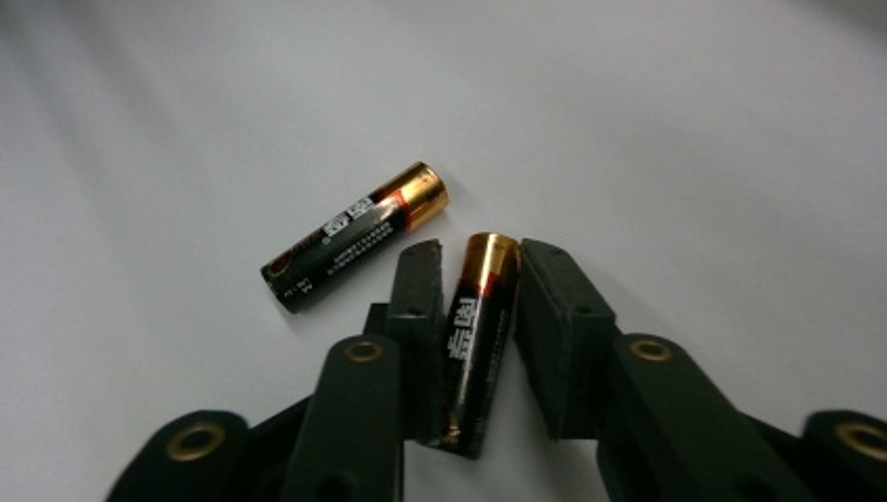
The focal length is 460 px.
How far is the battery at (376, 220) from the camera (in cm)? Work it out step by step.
Real span ≈ 5.0 cm
Opposite edges: (274, 294), (438, 177)
Apparent span = √((438 − 274)² + (294 − 177)²) = 201 px
Distance = focal length × real span / apparent span = 460 × 5.0 / 201 = 11.4 cm
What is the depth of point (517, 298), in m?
0.093
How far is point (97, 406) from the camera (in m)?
0.108
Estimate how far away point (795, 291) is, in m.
0.109
